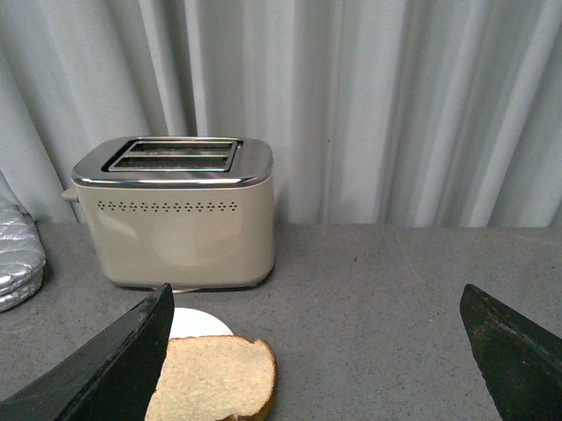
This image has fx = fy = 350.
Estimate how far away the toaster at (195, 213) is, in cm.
43.7
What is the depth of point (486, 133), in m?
0.602
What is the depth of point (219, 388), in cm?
35.0
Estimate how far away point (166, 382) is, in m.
0.368
